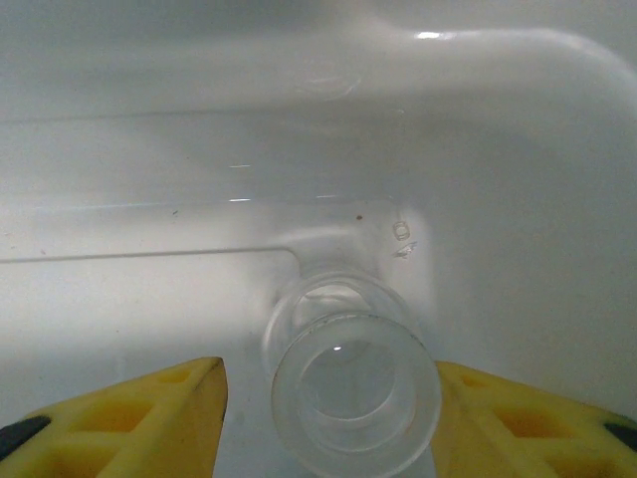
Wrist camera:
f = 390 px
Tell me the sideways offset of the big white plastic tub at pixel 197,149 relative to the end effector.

Left 52 mm.

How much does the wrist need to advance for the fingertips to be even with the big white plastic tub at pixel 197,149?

89 mm.

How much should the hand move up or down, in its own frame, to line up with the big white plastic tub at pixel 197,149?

Up 33 mm.

